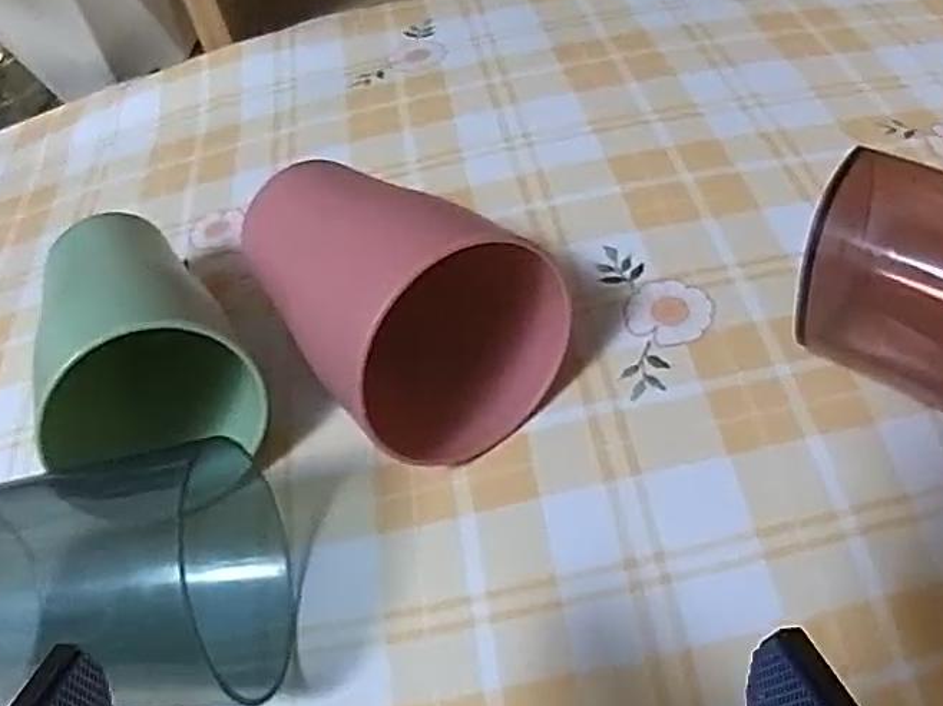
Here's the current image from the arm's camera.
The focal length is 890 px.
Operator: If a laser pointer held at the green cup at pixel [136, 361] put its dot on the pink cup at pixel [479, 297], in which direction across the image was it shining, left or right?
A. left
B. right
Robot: B
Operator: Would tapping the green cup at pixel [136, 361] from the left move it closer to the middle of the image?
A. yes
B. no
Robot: A
